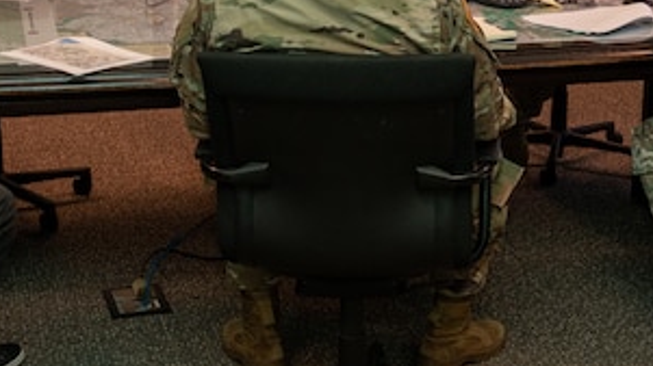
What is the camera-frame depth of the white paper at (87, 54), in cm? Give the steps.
Edges: (3, 56), (154, 56)
True span across the view ≈ 31.4 cm
Span in pixels = 154 − 3 = 151 px
Focal length ≈ 1440 px
Depth = focal length × true span / span in pixels = 1440 × 31.4 / 151 = 299.4 cm
